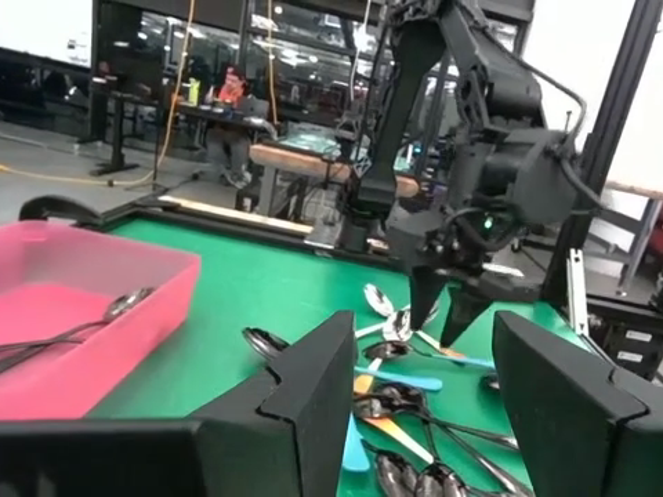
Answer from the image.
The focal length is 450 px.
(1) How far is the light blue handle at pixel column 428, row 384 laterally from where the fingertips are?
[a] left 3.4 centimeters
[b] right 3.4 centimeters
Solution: b
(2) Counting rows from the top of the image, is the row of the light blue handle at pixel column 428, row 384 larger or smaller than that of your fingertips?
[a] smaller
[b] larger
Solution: b
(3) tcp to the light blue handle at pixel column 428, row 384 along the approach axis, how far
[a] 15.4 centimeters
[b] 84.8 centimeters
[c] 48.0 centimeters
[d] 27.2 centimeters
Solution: d
